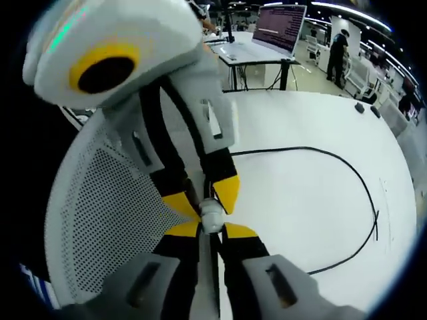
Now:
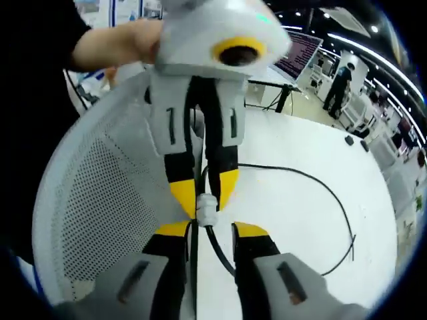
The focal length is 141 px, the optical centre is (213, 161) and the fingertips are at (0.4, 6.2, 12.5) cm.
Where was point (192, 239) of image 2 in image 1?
[208, 236]
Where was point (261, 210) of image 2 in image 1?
[279, 196]
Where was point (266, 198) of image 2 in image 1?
[283, 182]
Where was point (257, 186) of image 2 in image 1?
[271, 171]
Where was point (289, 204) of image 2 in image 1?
[308, 185]
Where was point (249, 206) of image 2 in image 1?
[265, 193]
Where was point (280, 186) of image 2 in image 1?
[296, 167]
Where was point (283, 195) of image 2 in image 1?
[300, 177]
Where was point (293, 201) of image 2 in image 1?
[311, 181]
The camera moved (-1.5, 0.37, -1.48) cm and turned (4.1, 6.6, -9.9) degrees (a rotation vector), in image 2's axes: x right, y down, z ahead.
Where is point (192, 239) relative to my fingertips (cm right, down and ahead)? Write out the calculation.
Same point in image 1: (208, 236)
Lens distortion: too large to triangulate
Estimated depth: about 24.0 cm
Right of the camera: about -4.1 cm
Down from the camera: about 14.8 cm
Offset = (right, down, depth) - fingertips = (-4.1, 14.8, 24.0) - (0.4, 6.2, 12.5) = (-4.5, 8.6, 11.5) cm
If I closed now, would that point be between the fingertips? no
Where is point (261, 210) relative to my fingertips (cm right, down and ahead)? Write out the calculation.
Same point in image 1: (279, 196)
Lens distortion: small
With the camera's turn undone = (279, 196) rotated by (-4.1, -6.6, 9.9) degrees = (254, 214)
Shift in x = 254 - 261 = -7 px, too small to triangulate
Estimated depth: about 28.1 cm
Right of the camera: about 10.5 cm
Down from the camera: about 10.6 cm
Offset = (right, down, depth) - fingertips = (10.5, 10.6, 28.1) - (0.4, 6.2, 12.5) = (10.1, 4.4, 15.6) cm
If I closed now, would that point be between the fingertips? no
